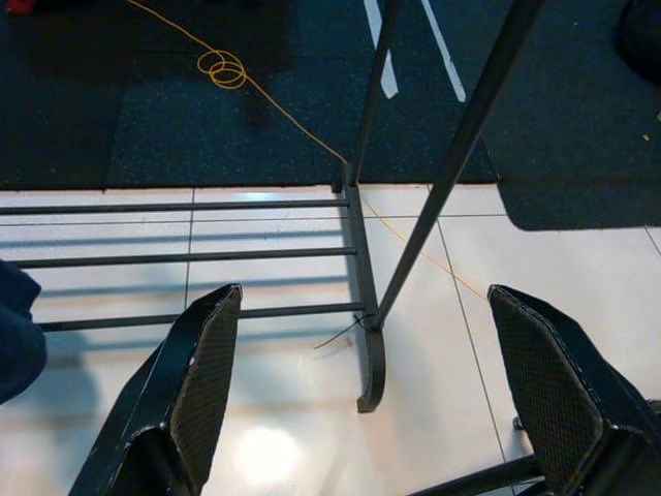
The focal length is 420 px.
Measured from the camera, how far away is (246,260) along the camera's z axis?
865 mm

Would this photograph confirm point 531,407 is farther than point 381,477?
No

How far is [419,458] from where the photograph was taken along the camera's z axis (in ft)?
2.309

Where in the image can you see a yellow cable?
(222, 69)

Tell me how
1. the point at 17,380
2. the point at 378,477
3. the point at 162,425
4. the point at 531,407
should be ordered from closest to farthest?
the point at 162,425, the point at 531,407, the point at 17,380, the point at 378,477

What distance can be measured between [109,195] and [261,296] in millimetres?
406

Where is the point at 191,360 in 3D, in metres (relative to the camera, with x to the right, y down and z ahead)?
(-0.026, 0.022, 0.079)

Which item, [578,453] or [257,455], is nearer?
[578,453]

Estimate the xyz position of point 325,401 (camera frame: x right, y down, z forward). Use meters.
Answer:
(-0.007, 0.275, 0.736)

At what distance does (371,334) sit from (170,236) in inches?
18.80

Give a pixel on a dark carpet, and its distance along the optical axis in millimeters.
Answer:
(123, 104), 1036 millimeters

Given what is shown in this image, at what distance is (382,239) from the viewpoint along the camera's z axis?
0.923 meters

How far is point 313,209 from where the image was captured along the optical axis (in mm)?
944

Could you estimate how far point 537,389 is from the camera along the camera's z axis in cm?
8.9

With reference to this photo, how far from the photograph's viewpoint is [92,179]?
35.87 inches

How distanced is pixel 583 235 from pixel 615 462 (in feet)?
3.524

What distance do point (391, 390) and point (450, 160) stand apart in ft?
1.597

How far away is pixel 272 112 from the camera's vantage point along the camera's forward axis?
3.557ft

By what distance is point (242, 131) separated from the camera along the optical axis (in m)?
1.036
